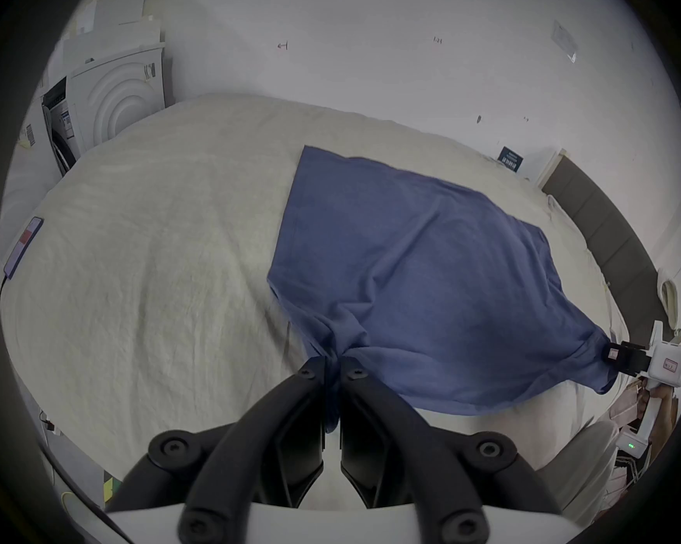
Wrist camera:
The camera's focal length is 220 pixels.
I wonder if point (392, 273) is further away from the camera than point (399, 319). Yes or no?
Answer:
Yes.
Range to point (401, 171)? Reply in plain English.
Answer:
Point (401, 171) sits about 45.0 centimetres away.
how far point (399, 319) from point (401, 171)
Reply in plain English.
Answer:
35.4 centimetres or so.
So which is further, point (413, 206) or point (320, 77)? Reply in plain English.
Answer:
I'd go with point (320, 77).
Figure out whether point (158, 293) or point (481, 346) is nearer the camera. Reply in plain English.
Answer:
Point (158, 293), it seems.
